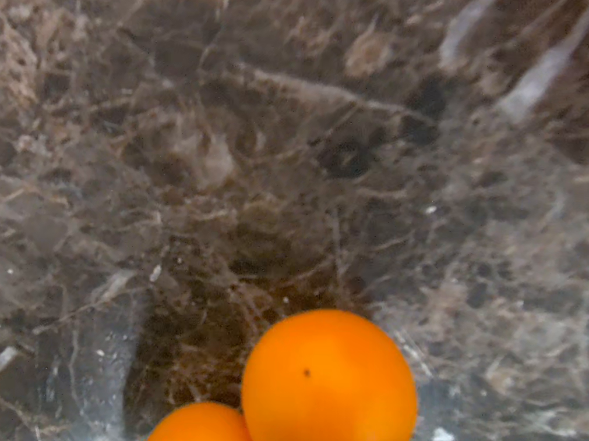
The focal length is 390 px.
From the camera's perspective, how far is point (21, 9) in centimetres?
7.7

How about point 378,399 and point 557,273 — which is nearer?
point 378,399

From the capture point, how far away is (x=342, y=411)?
69mm

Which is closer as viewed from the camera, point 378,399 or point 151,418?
point 378,399

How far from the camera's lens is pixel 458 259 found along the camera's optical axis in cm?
9.7

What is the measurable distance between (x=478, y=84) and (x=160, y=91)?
64 millimetres

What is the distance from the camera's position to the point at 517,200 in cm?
9.6

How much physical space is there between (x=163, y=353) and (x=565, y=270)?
0.300ft

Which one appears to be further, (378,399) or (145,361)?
(145,361)

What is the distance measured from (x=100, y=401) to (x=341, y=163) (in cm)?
8.3

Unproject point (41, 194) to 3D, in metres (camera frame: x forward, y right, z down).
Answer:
(0.083, -0.060, -0.006)

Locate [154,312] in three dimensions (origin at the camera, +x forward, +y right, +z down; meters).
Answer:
(0.091, -0.035, 0.021)

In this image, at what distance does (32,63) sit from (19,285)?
4.9cm

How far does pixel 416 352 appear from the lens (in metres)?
0.099

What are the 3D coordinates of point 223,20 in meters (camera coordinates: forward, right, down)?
(0.083, -0.015, -0.038)

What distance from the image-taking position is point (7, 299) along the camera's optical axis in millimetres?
86

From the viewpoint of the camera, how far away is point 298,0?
0.278 feet

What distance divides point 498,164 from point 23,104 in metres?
0.103

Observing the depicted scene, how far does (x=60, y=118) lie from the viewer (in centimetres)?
8.1

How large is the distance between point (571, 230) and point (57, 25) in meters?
0.115

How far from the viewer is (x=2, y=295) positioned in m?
0.085
